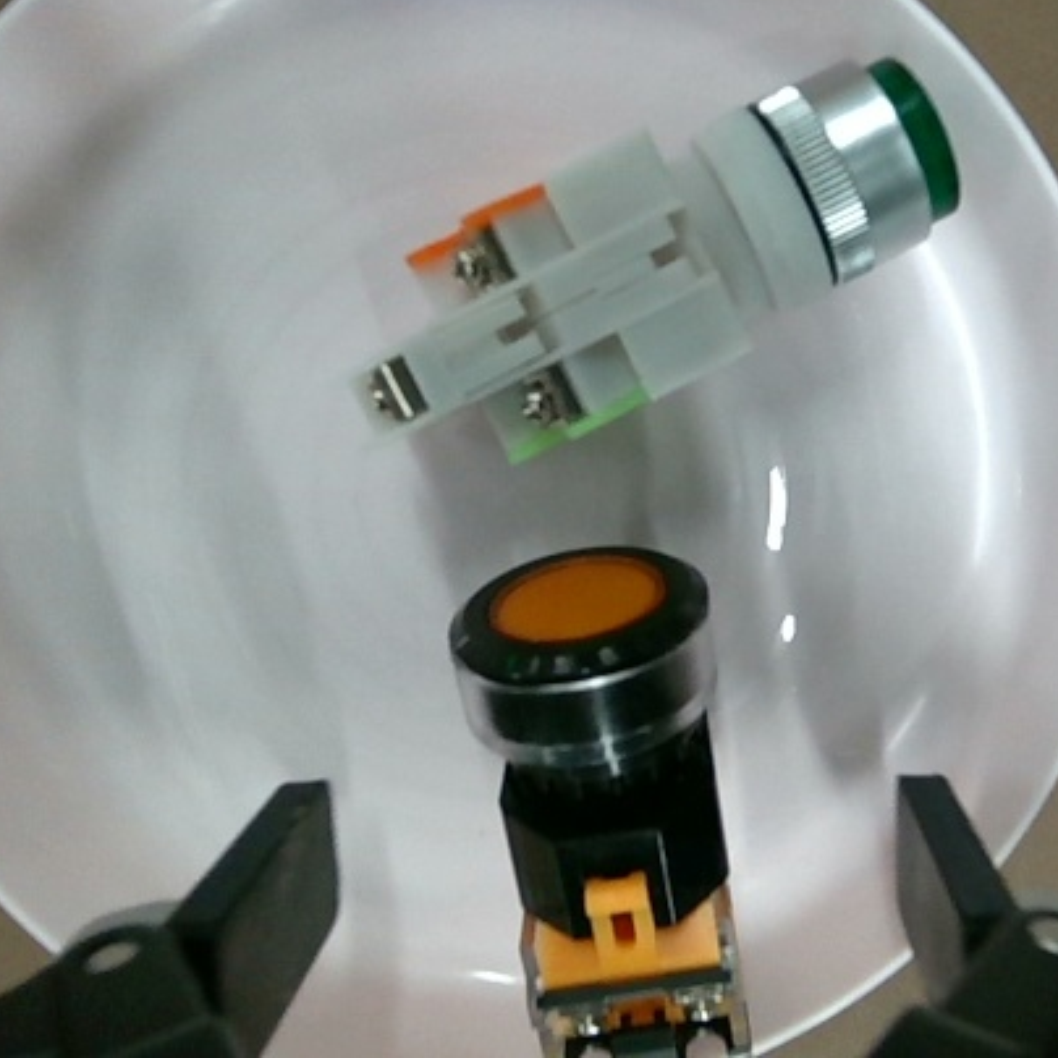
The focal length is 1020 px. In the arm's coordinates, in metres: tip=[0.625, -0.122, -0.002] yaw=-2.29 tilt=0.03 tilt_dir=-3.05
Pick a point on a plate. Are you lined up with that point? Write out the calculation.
Plate: at (147, 587)
Where the gripper would land: (615, 802)
Gap right in the image ≈ -0.073 m
Gap up in the image ≈ 0.037 m
Image right, in the arm's axes = (cos(yaw), sin(yaw)) = (cos(-2.29), sin(-2.29)) = (-0.659, -0.752)
Image up, in the arm's axes = (-sin(yaw), cos(yaw)) = (0.752, -0.659)
Move = gap right · image right + gap up · image up = -0.073 · (-0.659, -0.752) + 0.037 · (0.752, -0.659) = (0.076, 0.031) m
Target = tip + move = (0.625, -0.122) + (0.076, 0.031) = (0.701, -0.091) m
Length of the move = √(0.076² + 0.031²) = 0.082 m
Lined up (within 0.02 m)? 0.082 ≥ 0.02, so no
